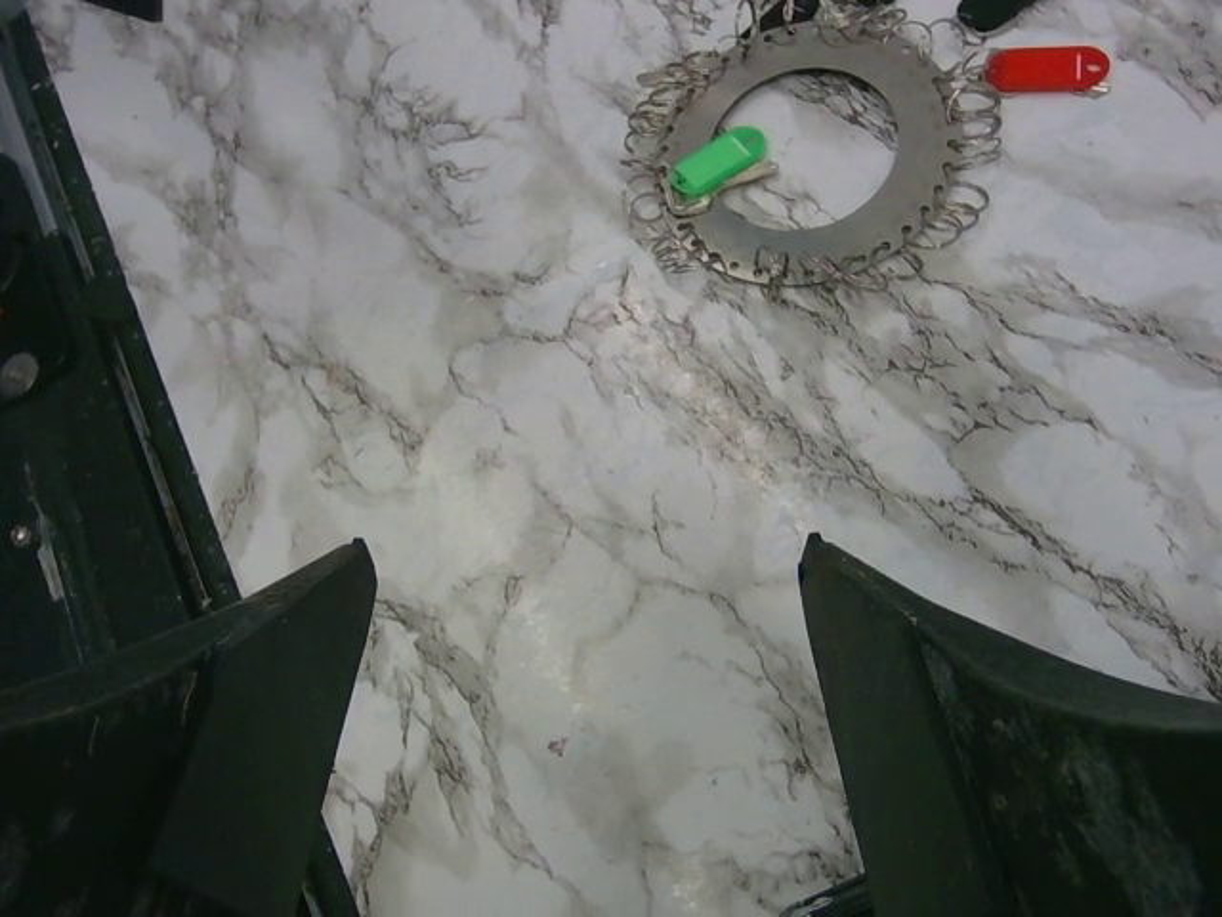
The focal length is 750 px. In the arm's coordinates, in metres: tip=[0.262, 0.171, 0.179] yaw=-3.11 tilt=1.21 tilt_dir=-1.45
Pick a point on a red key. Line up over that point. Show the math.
Red key: at (1079, 67)
Where the gripper would land: (703, 638)
Error right in the image ≈ 0.178 m
Error up in the image ≈ 0.233 m
Image right, in the arm's axes = (cos(yaw), sin(yaw)) = (cos(-3.11), sin(-3.11)) = (-1.000, -0.032)
Image up, in the arm's axes = (-sin(yaw), cos(yaw)) = (0.032, -1.000)
Move = error right * image right + error up * image up = 0.178 * (-1.000, -0.032) + 0.233 * (0.032, -1.000) = (-0.171, -0.239) m
New position = tip + move = (0.262, 0.171) + (-0.171, -0.239) = (0.091, -0.068) m
Distance to move = sqrt((-0.171)^2 + (-0.239)^2) = 0.294 m
Lined up to begin with (within 0.02 m)? 0.294 >= 0.02, so no
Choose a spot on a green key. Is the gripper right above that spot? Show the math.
Green key: at (739, 148)
Where the gripper would land: (703, 638)
Error right in the image ≈ 0.031 m
Error up in the image ≈ 0.223 m
Image right, in the arm's axes = (cos(yaw), sin(yaw)) = (cos(-3.11), sin(-3.11)) = (-1.000, -0.032)
Image up, in the arm's axes = (-sin(yaw), cos(yaw)) = (0.032, -1.000)
Move = error right * image right + error up * image up = 0.031 * (-1.000, -0.032) + 0.223 * (0.032, -1.000) = (-0.024, -0.224) m
New position = tip + move = (0.262, 0.171) + (-0.024, -0.224) = (0.238, -0.053) m
Distance to move = sqrt((-0.024)^2 + (-0.224)^2) = 0.225 m
Lined up (within 0.02 m)? 0.225 >= 0.02, so no
